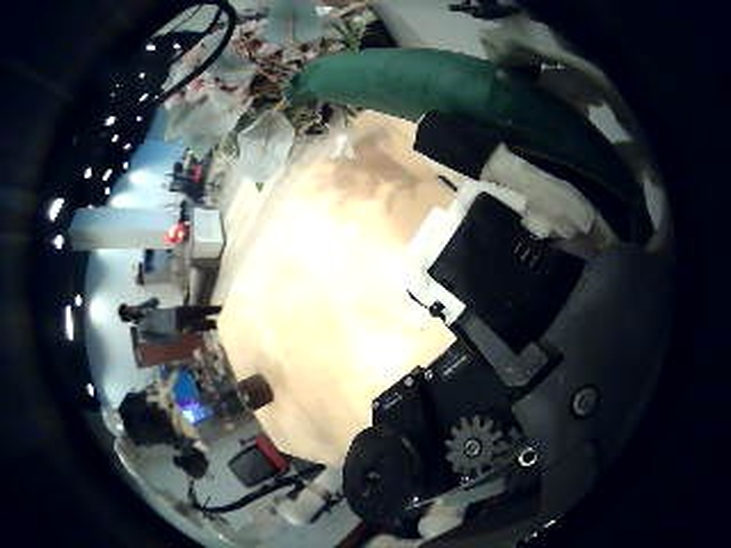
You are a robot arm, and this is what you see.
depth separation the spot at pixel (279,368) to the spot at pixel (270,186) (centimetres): 119.1
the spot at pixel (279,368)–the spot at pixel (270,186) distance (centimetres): 184.5
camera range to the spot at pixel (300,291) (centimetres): 37.2
